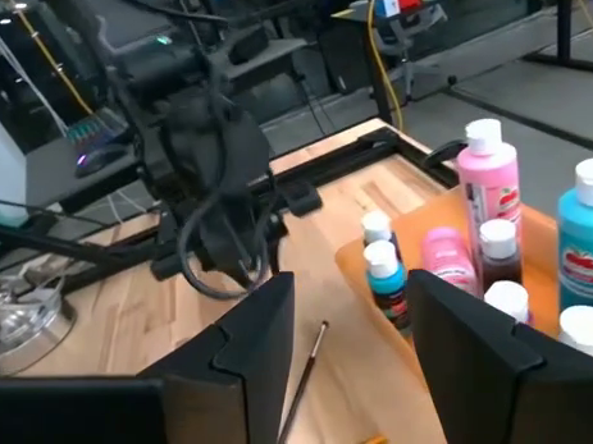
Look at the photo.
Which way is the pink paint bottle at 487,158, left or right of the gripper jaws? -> Right
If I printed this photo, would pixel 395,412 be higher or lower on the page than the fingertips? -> Lower
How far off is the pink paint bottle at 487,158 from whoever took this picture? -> ~14.0 inches
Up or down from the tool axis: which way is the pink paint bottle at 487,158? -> Down
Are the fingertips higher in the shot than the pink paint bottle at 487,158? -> No
